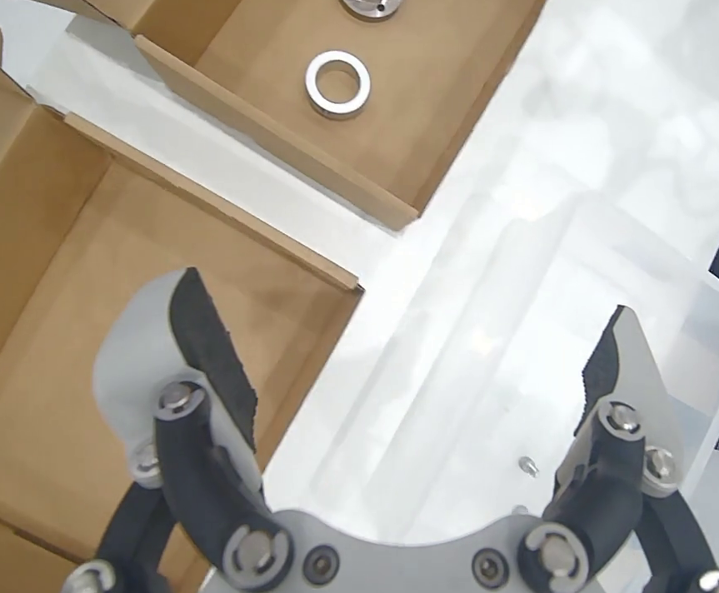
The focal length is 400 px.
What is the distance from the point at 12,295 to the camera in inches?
11.85

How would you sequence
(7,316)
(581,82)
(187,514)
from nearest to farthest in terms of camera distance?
(187,514) → (7,316) → (581,82)

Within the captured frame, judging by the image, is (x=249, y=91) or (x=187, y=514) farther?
(x=249, y=91)

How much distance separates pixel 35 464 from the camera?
0.317 metres

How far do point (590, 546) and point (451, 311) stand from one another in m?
0.284

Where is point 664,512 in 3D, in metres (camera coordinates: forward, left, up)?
(0.068, -0.057, -0.041)

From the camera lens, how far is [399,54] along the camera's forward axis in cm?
32.9

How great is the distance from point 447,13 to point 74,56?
303mm

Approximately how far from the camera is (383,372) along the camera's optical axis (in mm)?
337

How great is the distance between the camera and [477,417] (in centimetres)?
34.7

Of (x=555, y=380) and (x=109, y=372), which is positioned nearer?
(x=109, y=372)

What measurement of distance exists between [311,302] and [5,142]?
8.65 inches

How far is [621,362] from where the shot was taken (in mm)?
92

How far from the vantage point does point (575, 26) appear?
33.9cm

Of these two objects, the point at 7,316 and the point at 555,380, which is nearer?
the point at 7,316

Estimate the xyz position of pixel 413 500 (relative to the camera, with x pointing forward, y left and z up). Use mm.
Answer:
(343, -47, -177)

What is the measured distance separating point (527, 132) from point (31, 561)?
52.1 cm

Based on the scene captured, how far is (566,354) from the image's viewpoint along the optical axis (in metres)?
0.354

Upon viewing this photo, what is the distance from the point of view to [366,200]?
0.287 meters

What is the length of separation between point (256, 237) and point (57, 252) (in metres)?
0.151

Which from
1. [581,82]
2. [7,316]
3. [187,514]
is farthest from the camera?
[581,82]

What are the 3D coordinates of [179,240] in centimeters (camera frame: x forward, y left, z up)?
(31.9, 13.8, 4.3)

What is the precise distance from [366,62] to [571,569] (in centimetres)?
36.1
